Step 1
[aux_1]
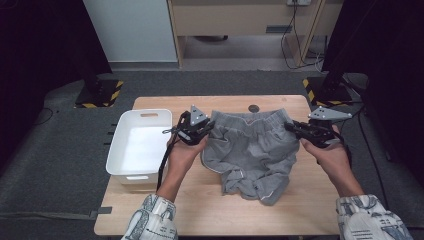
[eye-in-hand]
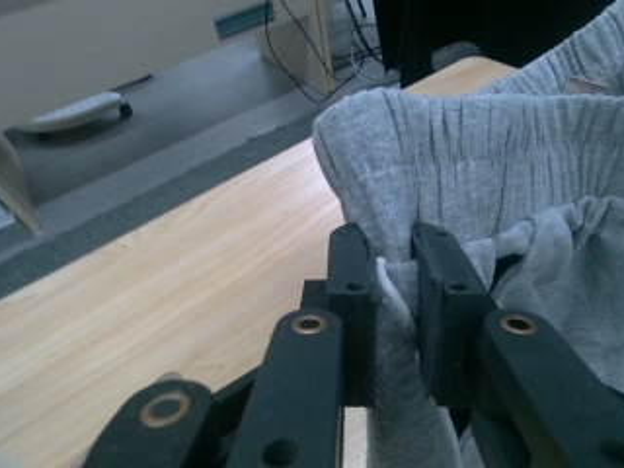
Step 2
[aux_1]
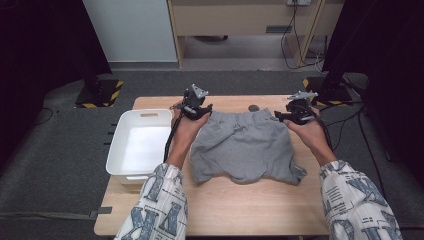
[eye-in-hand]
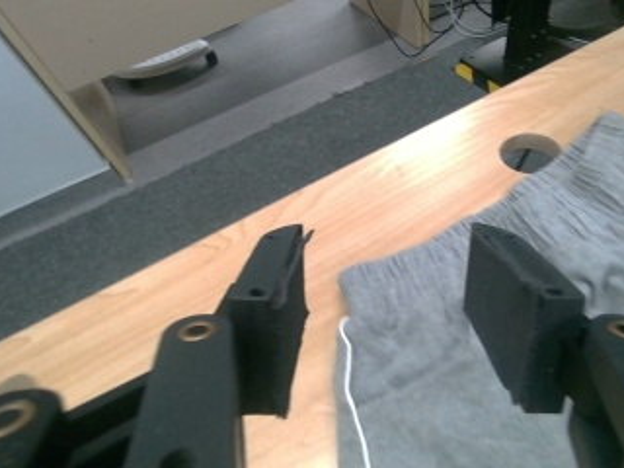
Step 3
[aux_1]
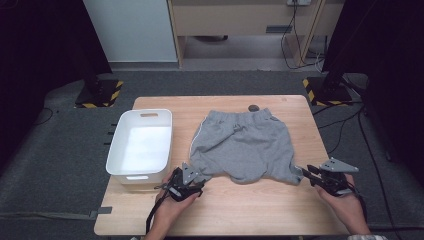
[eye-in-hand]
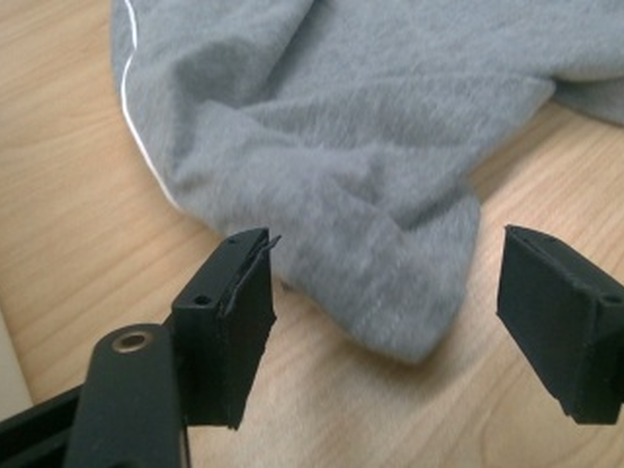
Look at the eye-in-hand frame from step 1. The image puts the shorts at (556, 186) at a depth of 152 millimetres.
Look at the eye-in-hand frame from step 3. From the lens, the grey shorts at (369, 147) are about 153 millimetres away.
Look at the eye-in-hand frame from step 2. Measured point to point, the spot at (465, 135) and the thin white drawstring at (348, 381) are 245 millimetres apart.
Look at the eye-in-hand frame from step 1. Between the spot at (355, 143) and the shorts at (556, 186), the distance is 85 millimetres.
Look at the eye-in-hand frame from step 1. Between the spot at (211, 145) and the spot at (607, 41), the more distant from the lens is the spot at (211, 145).
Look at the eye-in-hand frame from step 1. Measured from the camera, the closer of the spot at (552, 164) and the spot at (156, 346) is the spot at (552, 164).
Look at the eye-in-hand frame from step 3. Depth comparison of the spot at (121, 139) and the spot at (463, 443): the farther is the spot at (121, 139).
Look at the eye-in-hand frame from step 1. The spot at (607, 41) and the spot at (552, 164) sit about 65 millimetres from each other.
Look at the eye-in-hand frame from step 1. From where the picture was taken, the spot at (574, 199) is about 156 millimetres away.
